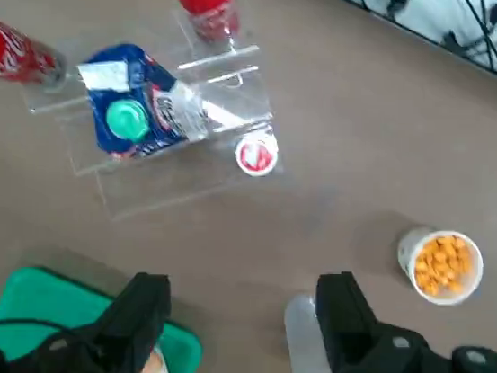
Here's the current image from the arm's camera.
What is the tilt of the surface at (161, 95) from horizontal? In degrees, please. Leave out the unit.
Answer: 85
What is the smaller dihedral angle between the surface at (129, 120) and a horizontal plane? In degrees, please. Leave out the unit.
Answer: 9
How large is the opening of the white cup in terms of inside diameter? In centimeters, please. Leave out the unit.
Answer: 11.0
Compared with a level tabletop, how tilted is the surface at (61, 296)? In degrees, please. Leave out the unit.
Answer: 8
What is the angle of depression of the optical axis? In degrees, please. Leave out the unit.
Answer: 83
